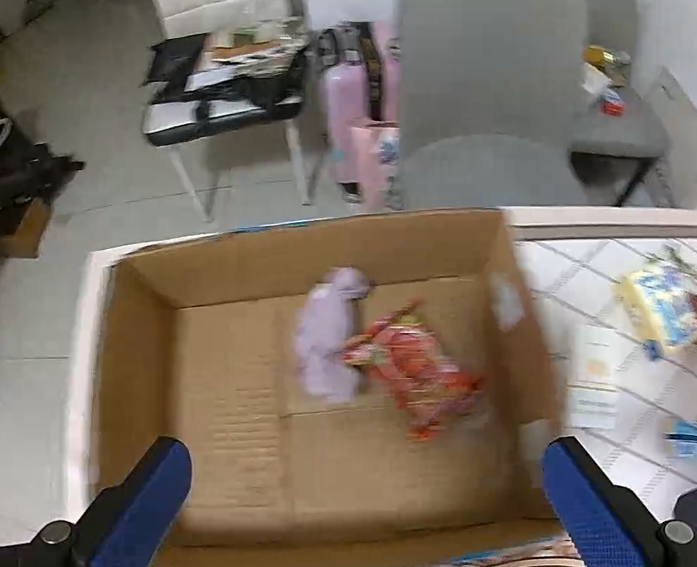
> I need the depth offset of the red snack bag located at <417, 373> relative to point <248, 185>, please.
That's about -108.1 cm.
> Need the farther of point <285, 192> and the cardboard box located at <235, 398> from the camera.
Point <285, 192>, it's more distant.
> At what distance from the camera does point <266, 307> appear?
It's 42.8 cm away.
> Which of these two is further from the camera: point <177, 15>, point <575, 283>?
It's point <177, 15>.
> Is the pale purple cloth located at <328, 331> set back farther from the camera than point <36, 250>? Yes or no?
No
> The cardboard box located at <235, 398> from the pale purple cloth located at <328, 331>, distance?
Around 11.2 cm, point to point.
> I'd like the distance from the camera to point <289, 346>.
Roughly 40.8 cm.
